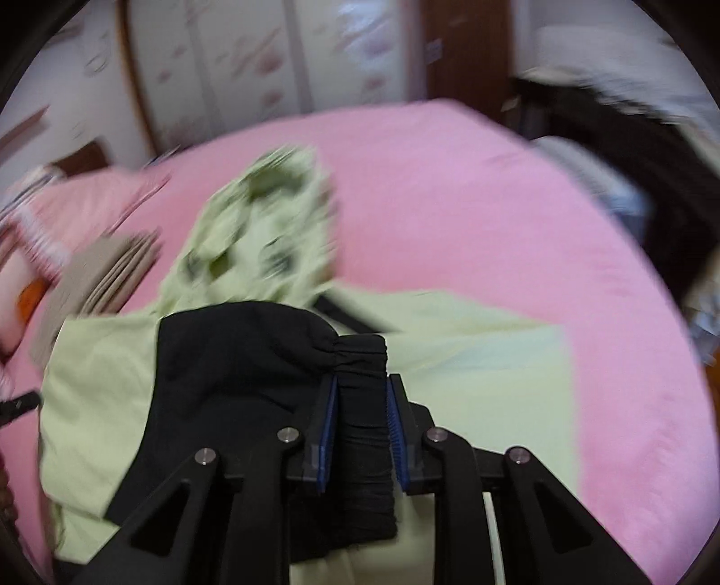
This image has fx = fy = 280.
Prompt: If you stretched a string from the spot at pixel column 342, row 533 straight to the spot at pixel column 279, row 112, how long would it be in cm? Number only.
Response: 209.5

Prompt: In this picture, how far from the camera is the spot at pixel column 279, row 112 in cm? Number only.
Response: 149.4

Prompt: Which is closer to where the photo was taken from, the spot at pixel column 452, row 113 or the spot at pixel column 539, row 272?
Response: spot at pixel column 539, row 272

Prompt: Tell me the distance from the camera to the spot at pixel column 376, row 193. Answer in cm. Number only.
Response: 37.4

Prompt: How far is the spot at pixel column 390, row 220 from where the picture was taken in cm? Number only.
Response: 32.2

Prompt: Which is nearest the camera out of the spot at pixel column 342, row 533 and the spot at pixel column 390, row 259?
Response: spot at pixel column 342, row 533

